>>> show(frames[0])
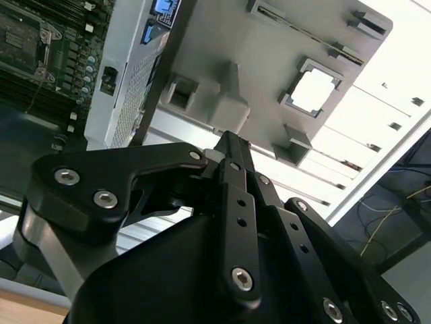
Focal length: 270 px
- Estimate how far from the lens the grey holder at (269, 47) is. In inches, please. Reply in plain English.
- 12.5 in, roughly.
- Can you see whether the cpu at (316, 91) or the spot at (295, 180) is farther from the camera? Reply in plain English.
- The spot at (295, 180) sits farther back.
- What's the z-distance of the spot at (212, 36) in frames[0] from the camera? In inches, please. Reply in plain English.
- It's roughly 12.4 in from the lens.
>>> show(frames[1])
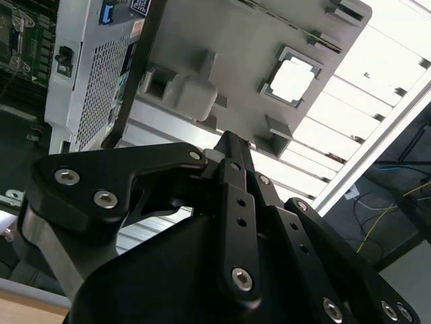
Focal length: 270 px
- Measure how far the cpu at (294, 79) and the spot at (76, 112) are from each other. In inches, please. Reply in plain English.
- The distance is about 9.6 in.
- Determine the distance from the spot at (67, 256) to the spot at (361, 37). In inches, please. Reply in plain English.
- Somewhere around 14.5 in.
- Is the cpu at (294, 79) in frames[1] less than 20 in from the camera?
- yes
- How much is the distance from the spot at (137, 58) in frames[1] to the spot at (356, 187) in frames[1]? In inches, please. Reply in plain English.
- ~56.3 in
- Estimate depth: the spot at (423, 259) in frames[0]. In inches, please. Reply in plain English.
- Depth: 63.0 in.
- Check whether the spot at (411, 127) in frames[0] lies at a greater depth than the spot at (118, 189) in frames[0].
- yes
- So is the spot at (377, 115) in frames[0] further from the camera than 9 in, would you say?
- yes
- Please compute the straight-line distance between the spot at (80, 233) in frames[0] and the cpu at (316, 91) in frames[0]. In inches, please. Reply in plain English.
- I get 12.8 in.
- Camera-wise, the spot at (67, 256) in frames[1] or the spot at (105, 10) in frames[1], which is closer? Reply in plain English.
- The spot at (67, 256) in frames[1] is nearer the lens.
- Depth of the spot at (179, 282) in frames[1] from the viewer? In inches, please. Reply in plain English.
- Approximately 2.5 in.
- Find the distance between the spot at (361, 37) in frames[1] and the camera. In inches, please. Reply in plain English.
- About 12.4 in from the camera.
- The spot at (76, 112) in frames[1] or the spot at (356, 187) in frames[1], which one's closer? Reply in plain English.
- The spot at (76, 112) in frames[1] is nearer.
